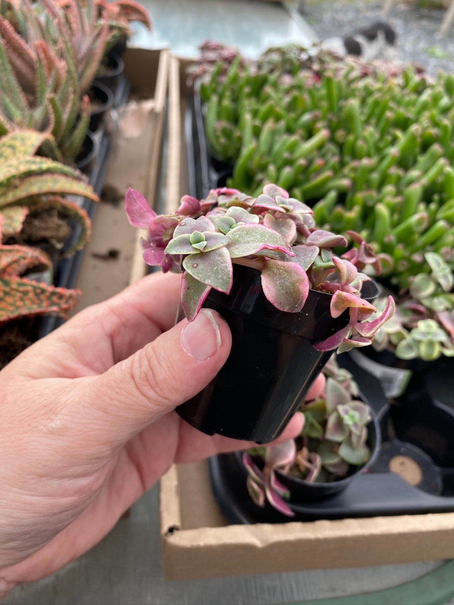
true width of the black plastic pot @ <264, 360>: 5.8cm
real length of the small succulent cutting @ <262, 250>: 8.7cm
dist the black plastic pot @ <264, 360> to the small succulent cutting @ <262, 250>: 4.1cm
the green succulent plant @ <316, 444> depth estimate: 26.2cm
